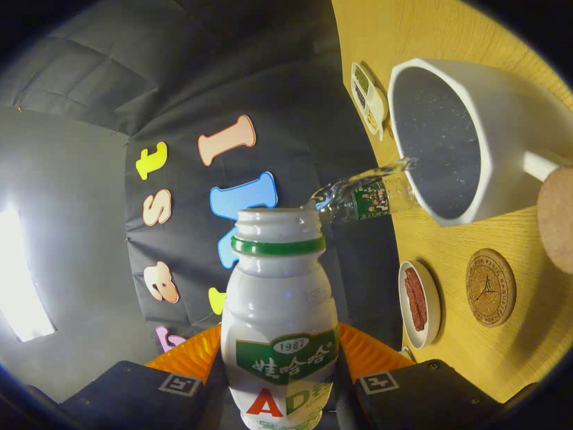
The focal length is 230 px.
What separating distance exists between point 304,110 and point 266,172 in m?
0.32

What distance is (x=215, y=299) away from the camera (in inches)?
32.15

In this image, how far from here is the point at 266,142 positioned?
827 mm

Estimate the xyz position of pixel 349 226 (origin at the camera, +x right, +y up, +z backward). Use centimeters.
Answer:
(19.1, -3.8, -67.8)

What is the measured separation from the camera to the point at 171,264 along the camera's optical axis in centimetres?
91.7

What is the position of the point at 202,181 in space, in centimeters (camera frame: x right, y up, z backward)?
(-35.4, 16.8, -91.1)

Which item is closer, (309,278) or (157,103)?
(309,278)

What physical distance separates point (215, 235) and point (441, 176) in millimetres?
844

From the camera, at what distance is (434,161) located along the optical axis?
9.7 centimetres

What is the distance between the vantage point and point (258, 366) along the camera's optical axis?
7.7 cm

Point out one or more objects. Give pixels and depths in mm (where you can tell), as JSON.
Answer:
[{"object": "cup", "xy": [500, 130]}, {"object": "bottle", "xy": [279, 319], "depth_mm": 80}, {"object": "coaster", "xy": [490, 287]}]

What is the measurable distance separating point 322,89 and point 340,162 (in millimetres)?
382

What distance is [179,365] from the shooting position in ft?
0.23

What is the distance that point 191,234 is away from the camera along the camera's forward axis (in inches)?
35.15

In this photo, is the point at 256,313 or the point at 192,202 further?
the point at 192,202

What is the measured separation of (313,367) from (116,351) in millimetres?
1516

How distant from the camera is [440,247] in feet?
0.88

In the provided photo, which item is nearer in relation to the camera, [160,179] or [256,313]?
[256,313]
